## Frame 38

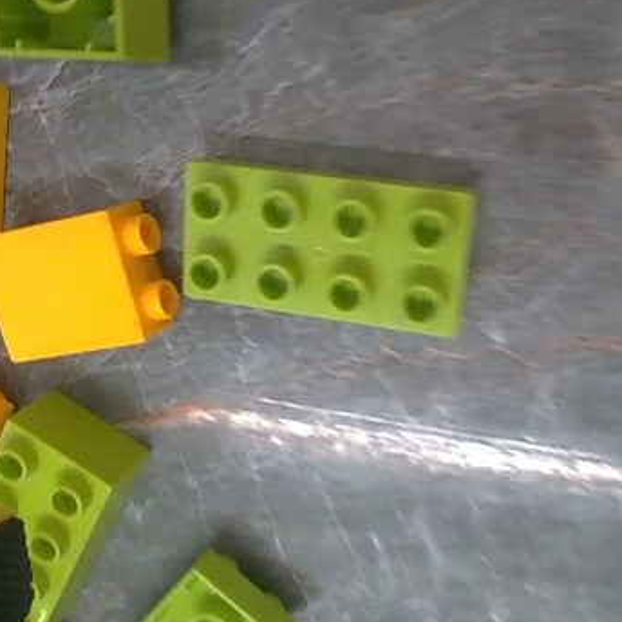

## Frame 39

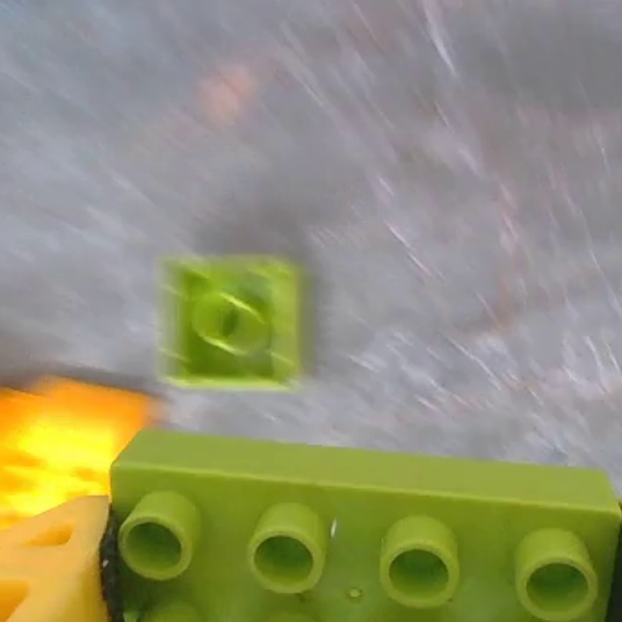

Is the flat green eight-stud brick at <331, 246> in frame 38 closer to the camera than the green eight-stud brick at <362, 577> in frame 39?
No
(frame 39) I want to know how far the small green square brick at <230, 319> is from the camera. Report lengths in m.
Approx. 0.181 m
